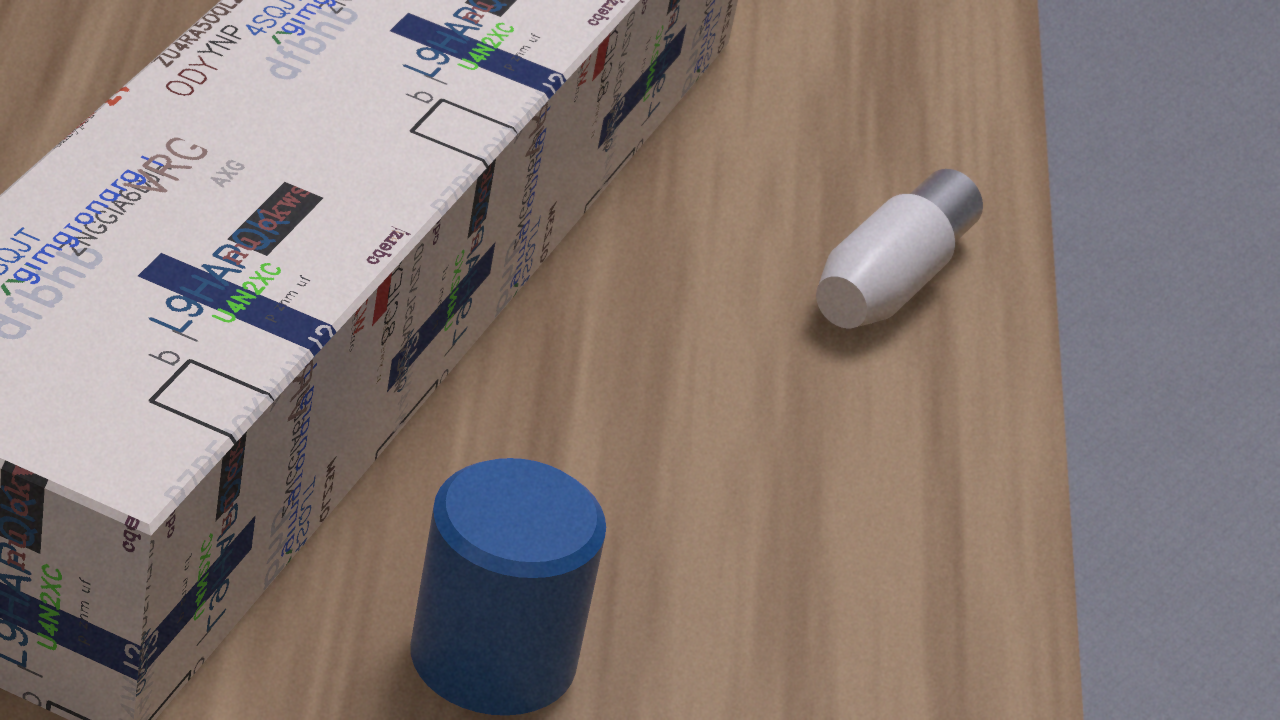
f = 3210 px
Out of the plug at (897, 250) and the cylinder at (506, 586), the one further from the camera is the plug.
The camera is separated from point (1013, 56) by 0.56 meters.
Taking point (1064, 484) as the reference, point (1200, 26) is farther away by 1.94 meters.
